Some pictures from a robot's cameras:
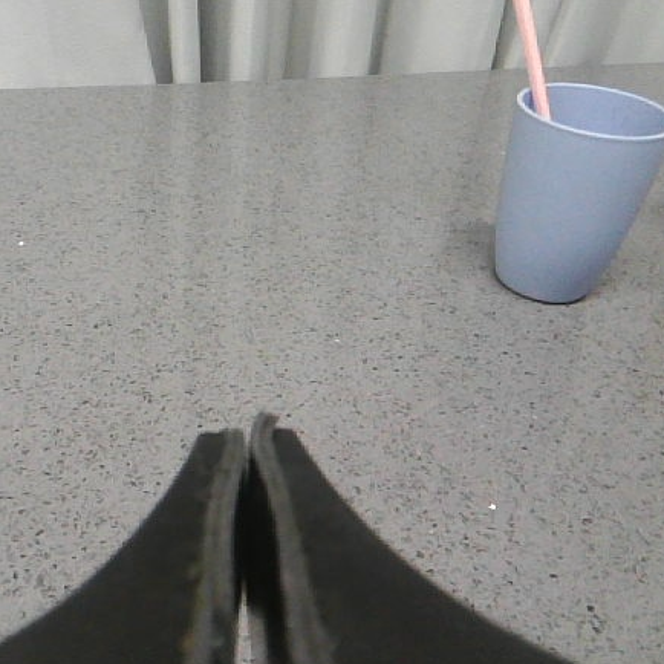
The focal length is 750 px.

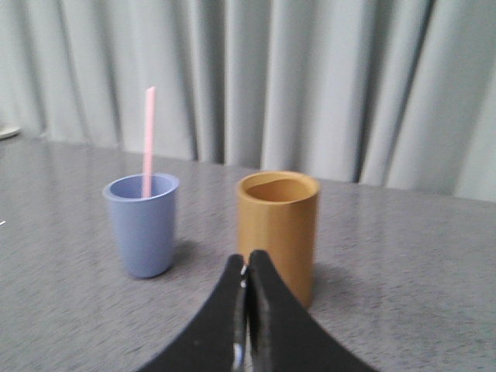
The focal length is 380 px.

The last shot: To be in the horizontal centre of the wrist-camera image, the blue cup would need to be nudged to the right.
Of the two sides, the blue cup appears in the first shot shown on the right.
